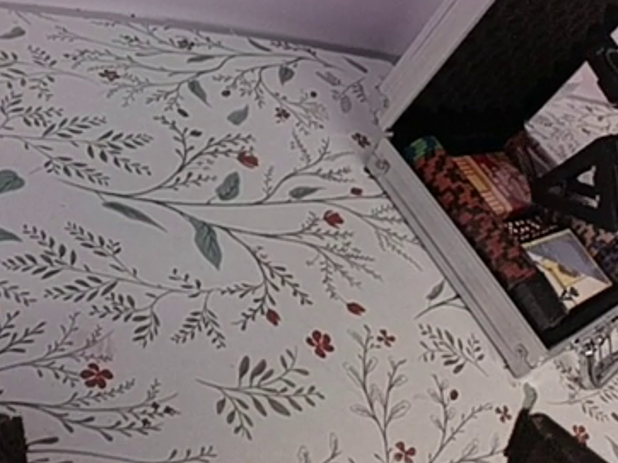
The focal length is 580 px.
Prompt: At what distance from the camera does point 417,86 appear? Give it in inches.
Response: 15.9 inches

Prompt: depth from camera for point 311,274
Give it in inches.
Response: 14.4 inches

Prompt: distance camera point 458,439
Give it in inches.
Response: 12.7 inches

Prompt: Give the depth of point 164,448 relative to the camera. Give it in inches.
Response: 10.1 inches

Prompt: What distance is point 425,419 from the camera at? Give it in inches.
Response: 12.8 inches

